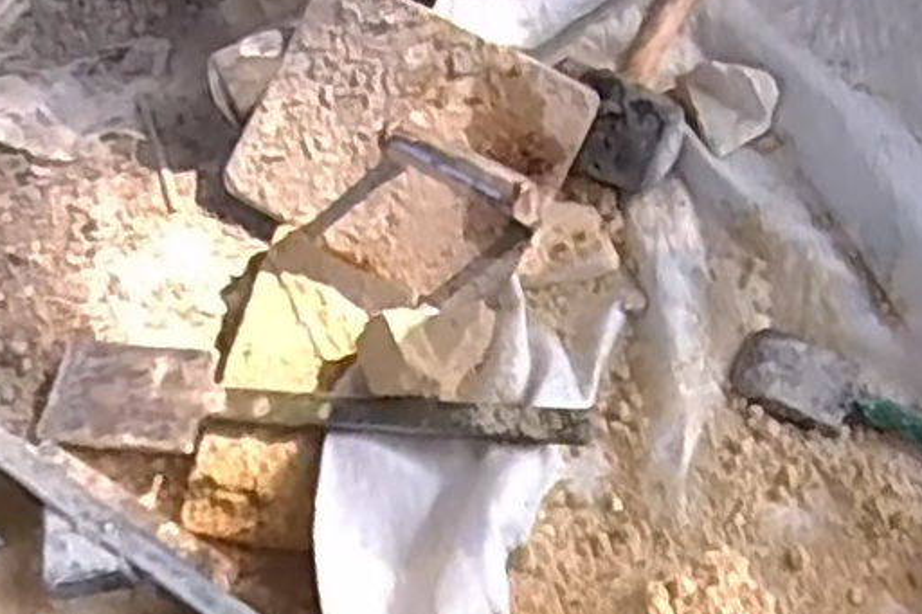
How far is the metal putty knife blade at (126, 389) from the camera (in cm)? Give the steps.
Endpoints: (50, 387), (214, 404)
Real span: about 9.7 cm
Span in pixels = sqrt((214 - 50)^2 + (404 - 387)^2) = 165 px
Focal length: about 1190 px
Depth = focal length * real span / span in pixels = 1190 * 9.7 / 165 = 70.0 cm
